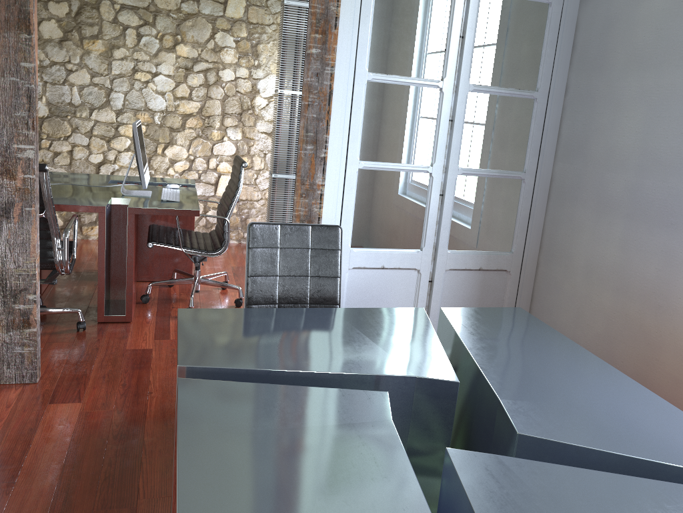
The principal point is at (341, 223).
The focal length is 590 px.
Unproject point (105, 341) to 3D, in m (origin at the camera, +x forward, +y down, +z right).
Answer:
(3.39, 0.68, -1.36)

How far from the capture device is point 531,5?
303 centimetres

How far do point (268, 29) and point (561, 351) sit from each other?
14.3 feet

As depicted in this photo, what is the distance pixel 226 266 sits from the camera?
5086 mm

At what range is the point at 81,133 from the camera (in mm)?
5309

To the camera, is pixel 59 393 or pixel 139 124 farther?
pixel 139 124

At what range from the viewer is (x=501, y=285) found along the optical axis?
3.35 meters

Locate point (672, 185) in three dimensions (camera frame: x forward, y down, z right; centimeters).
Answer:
(247, -16, 138)

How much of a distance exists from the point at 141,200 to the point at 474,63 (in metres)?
2.20

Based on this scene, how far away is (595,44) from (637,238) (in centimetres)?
101

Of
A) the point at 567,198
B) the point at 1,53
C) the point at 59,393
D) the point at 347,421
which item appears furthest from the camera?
the point at 567,198

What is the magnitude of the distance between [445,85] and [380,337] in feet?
4.82

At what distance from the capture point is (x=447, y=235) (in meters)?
3.17

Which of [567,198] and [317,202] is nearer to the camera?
[317,202]

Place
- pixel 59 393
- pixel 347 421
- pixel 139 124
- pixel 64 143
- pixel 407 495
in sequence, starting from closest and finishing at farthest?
1. pixel 407 495
2. pixel 347 421
3. pixel 59 393
4. pixel 139 124
5. pixel 64 143

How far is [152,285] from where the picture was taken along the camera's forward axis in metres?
4.04

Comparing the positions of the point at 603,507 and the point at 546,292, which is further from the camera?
the point at 546,292

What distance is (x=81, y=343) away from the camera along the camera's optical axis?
11.0 ft

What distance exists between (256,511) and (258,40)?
4.97 m

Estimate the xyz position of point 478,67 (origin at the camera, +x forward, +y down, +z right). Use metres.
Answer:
(3.02, -0.80, 0.70)

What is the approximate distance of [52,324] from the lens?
3555 mm

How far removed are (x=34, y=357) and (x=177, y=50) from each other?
3364 mm

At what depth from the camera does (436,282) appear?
3213 mm
